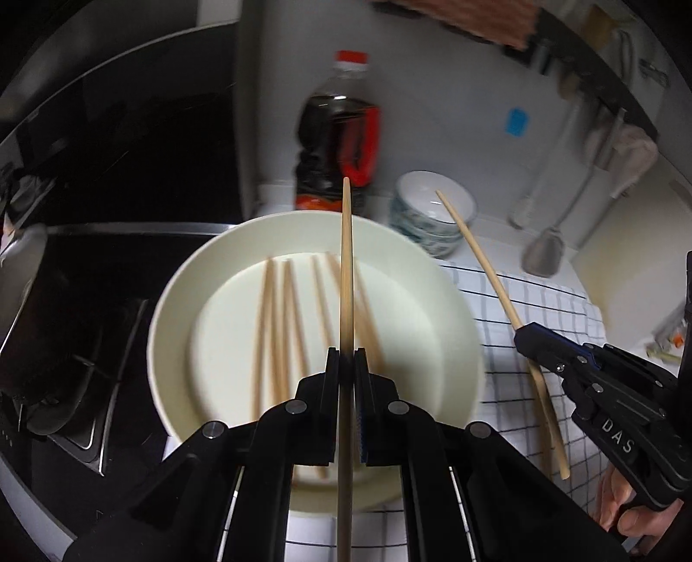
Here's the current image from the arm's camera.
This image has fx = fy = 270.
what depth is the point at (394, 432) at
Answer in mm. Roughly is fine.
The point at (394, 432) appears at a camera distance of 72 mm.

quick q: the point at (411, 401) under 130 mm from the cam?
No.

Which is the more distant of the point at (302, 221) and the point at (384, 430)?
Ranking the point at (302, 221) and the point at (384, 430) by depth, the farther comes out as the point at (302, 221).

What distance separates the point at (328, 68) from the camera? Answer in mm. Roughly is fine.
The point at (328, 68) appears at a camera distance of 253 mm.

